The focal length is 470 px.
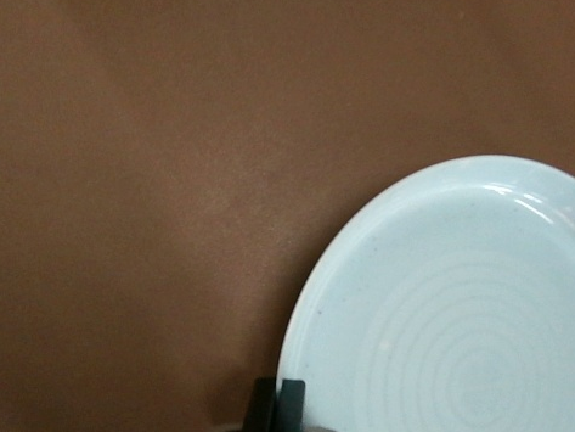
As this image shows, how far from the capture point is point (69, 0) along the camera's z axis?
18.6cm

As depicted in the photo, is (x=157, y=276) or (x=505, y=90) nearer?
(x=157, y=276)

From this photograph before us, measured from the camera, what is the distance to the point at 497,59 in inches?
8.55

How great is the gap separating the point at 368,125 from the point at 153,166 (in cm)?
8.9

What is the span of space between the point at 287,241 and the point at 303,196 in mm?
19

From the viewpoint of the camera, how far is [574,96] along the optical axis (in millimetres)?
222

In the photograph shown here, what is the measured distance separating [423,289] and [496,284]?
33 millimetres

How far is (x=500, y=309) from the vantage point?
0.185m

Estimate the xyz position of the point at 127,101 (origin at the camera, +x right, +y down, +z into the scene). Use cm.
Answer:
(-6.1, -4.3, 18.4)

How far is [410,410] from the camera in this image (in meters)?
0.175

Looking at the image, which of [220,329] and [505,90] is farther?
[505,90]

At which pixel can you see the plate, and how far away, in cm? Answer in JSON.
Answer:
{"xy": [492, 348], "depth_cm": 18.4}

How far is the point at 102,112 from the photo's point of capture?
0.182 m

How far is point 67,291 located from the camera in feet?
0.561

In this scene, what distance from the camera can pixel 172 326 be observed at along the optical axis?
17.5 cm

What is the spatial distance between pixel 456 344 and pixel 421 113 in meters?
0.099

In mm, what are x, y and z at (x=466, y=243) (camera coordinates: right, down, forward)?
(70, 11, 180)
